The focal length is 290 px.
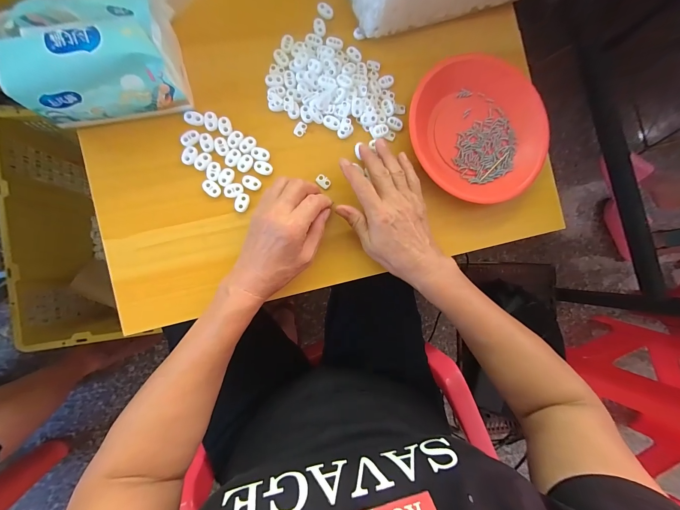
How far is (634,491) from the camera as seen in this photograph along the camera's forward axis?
212 millimetres

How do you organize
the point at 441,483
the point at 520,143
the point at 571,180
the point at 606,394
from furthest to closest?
the point at 571,180
the point at 606,394
the point at 520,143
the point at 441,483

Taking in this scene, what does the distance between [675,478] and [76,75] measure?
195.1 centimetres

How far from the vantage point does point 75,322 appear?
2.096 ft

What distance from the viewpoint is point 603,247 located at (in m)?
1.046

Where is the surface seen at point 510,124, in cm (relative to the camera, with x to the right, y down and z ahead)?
(24.3, -18.5, 41.0)

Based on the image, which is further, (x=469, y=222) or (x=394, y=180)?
(x=469, y=222)

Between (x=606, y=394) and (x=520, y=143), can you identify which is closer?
(x=520, y=143)

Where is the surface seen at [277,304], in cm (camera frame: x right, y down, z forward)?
(-17.3, 13.9, 80.1)

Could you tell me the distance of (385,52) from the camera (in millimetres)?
389

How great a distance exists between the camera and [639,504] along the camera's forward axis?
20.1 cm

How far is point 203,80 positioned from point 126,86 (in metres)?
0.084

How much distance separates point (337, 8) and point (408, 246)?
1.071 feet

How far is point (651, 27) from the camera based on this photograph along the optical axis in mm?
1007

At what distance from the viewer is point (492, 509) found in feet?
0.585

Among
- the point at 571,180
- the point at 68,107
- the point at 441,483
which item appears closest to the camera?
the point at 441,483

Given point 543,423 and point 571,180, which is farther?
point 571,180

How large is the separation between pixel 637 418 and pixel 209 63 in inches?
56.83

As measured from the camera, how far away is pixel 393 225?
1.048 feet

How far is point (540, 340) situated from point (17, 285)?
2.919 feet

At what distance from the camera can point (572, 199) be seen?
3.497ft

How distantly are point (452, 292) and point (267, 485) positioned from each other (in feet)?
0.793

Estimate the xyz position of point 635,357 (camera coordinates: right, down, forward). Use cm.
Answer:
(107.3, 37.3, 104.7)
